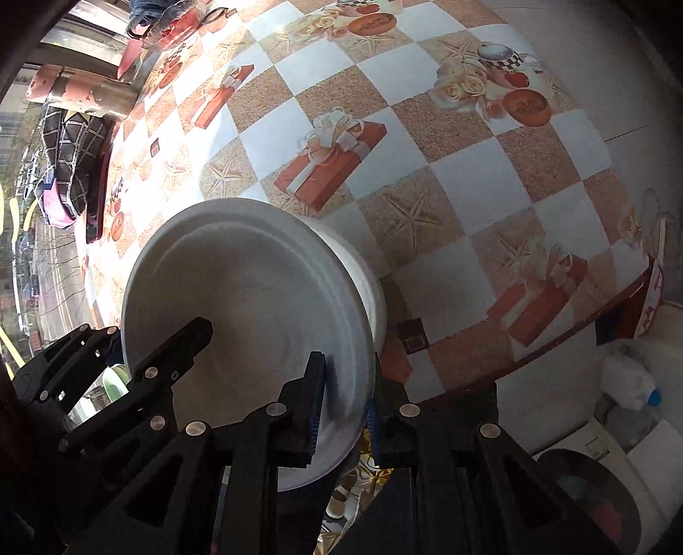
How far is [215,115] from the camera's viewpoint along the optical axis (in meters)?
0.216

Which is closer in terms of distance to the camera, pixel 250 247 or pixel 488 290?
pixel 250 247

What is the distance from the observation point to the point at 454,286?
0.616 ft

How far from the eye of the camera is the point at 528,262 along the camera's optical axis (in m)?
0.169

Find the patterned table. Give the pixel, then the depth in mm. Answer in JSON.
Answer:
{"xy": [461, 179], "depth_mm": 175}

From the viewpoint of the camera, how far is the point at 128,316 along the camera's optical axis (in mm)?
106

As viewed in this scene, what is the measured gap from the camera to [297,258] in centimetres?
9.6

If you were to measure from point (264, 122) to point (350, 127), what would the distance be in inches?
3.34

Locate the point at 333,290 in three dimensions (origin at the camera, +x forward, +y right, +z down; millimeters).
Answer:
(86, -3, 0)

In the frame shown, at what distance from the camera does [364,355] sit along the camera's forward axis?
8.6 cm

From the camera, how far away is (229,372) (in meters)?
0.140

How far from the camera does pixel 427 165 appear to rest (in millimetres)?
180

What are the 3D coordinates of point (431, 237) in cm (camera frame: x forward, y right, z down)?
(18.8, 6.5, -4.1)

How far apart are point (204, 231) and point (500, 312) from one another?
0.203 meters

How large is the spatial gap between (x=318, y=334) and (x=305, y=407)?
42 mm

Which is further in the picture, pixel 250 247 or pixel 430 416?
pixel 250 247

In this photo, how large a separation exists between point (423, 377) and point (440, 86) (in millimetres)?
249

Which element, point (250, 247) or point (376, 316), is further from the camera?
point (376, 316)
